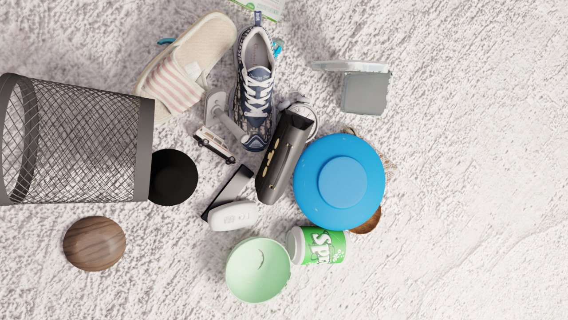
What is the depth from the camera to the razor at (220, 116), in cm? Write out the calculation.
Edge pixels: (214, 88), (243, 143)
Real span across the line of sight ≈ 12.5 cm
Apparent span = sqrt((243 - 214)^2 + (143 - 88)^2) = 62 px
Focal length ≈ 410 px
Depth = focal length * real span / apparent span = 410 * 12.5 / 62 = 82.7 cm
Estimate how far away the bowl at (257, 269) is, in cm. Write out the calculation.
Edge pixels: (257, 236), (257, 303)
Real span across the line of sight ≈ 15.0 cm
Apparent span = 303 - 236 = 67 px
Depth = focal length * real span / apparent span = 410 * 15.0 / 67 = 91.8 cm
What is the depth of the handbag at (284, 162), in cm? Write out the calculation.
Edge pixels: (298, 114), (262, 203)
Real span across the line of sight ≈ 19.1 cm
Apparent span = sqrt((298 - 262)^2 + (203 - 114)^2) = 96 px
Depth = focal length * real span / apparent span = 410 * 19.1 / 96 = 81.6 cm
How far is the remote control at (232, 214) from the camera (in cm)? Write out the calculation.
Edge pixels: (207, 222), (258, 209)
Real span across the line of sight ≈ 11.5 cm
Apparent span = sqrt((258 - 207)^2 + (222 - 209)^2) = 53 px
Depth = focal length * real span / apparent span = 410 * 11.5 / 53 = 89.0 cm
